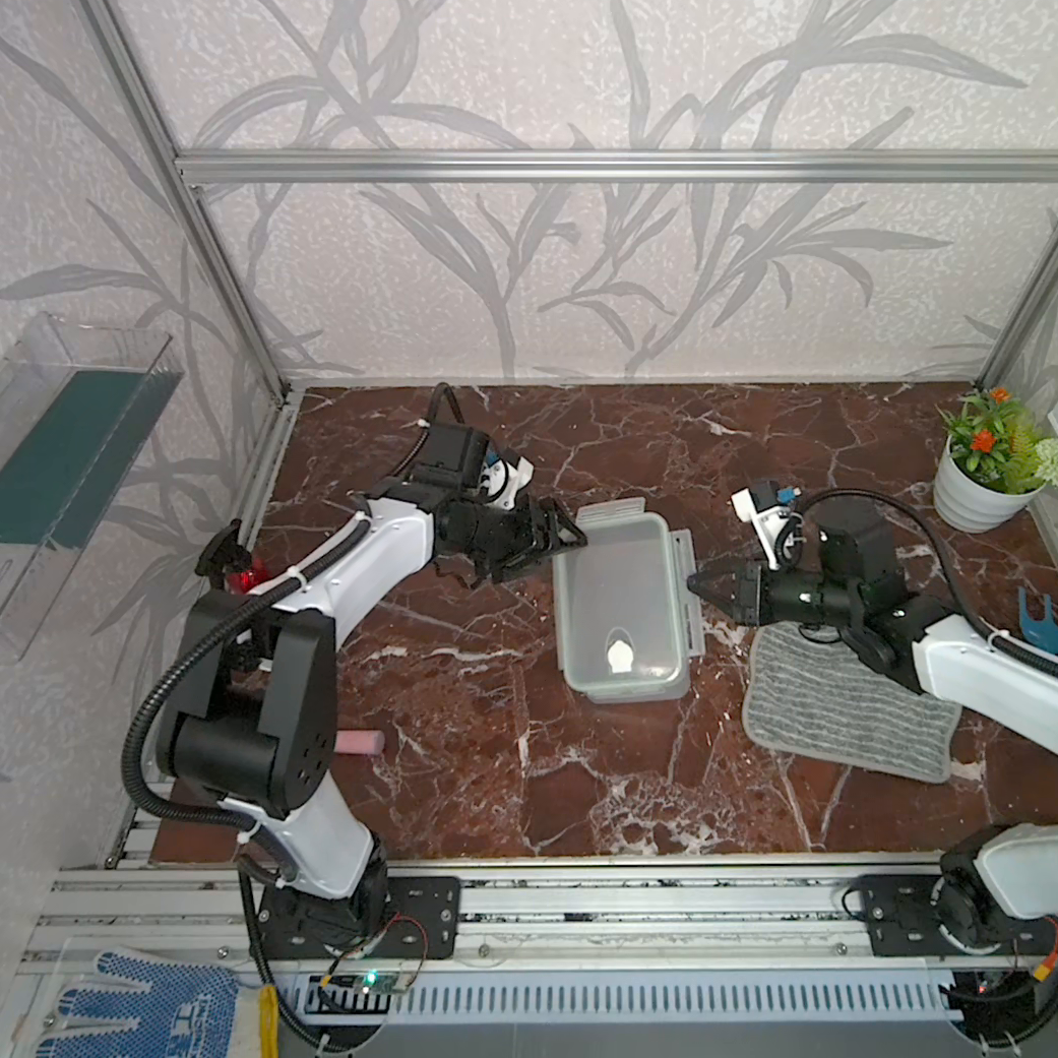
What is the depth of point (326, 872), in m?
0.599
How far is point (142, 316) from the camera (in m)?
0.929
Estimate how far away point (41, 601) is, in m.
0.614
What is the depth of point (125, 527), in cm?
89.7
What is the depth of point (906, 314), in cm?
118.2
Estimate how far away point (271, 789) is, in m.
0.462
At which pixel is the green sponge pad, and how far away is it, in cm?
(58, 493), 62.8 cm
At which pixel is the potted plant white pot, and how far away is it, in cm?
(961, 502), 99.0 cm
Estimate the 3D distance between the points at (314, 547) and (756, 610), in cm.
62.4
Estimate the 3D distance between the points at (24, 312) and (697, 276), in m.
0.821
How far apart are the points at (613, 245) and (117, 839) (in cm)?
95.6
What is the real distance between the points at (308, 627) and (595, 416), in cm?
75.8
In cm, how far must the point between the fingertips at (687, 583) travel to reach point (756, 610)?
11.0
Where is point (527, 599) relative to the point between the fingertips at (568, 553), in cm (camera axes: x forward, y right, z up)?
9.2, -5.8, -7.3
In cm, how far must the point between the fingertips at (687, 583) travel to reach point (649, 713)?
17.9
